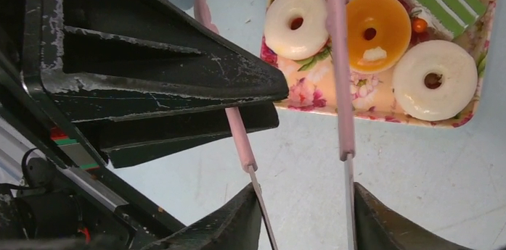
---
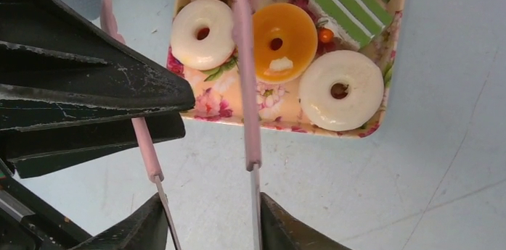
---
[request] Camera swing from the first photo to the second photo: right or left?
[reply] right
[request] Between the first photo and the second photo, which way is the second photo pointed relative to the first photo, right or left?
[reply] right
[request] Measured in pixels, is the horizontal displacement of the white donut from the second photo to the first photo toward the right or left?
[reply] right
